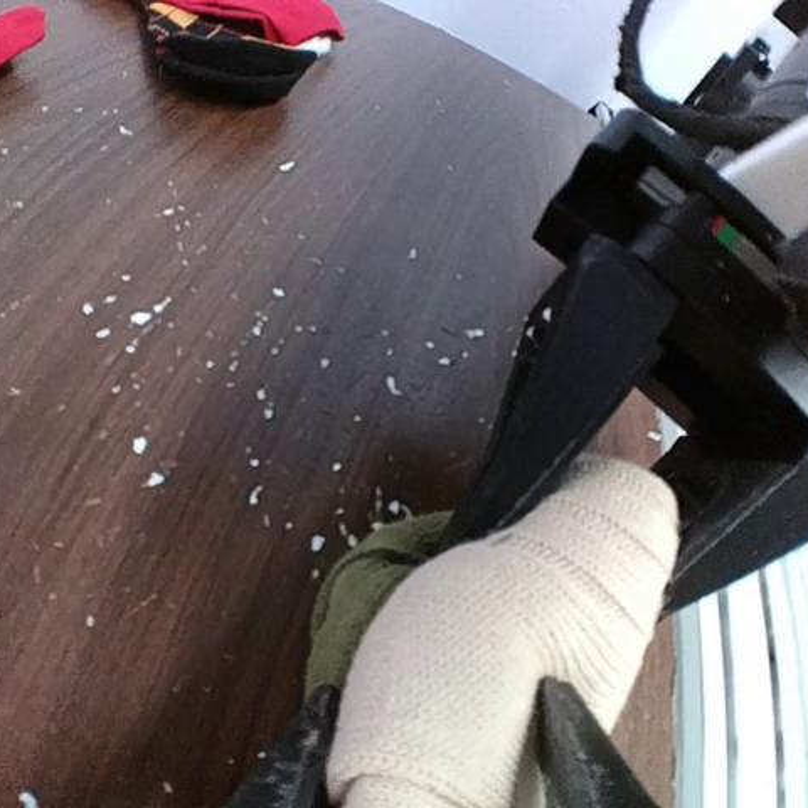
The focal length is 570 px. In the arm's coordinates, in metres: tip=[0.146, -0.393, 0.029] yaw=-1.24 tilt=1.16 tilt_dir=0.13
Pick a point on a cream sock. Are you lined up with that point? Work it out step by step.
Cream sock: pixel (505, 623)
Where the gripper would land if lowered straight down: (440, 709)
Error right in the picture ~ 0.000 m
Error up in the picture ~ 0.009 m
Picture right, in the arm's axes = (cos(yaw), sin(yaw)) = (cos(-1.24), sin(-1.24)) = (0.325, -0.946)
Picture up, in the arm's axes = (-sin(yaw), cos(yaw)) = (0.946, 0.325)
Move = error right * picture right + error up * picture up = 0.000 * (0.325, -0.946) + 0.009 * (0.946, 0.325) = (0.009, 0.003) m
Goal = tip + move = (0.146, -0.393) + (0.009, 0.003) = (0.155, -0.390) m
Length of the move = sqrt(0.009**2 + 0.003**2) = 0.009 m
Lined up (within 0.02 m)? 0.009 < 0.02, so yes
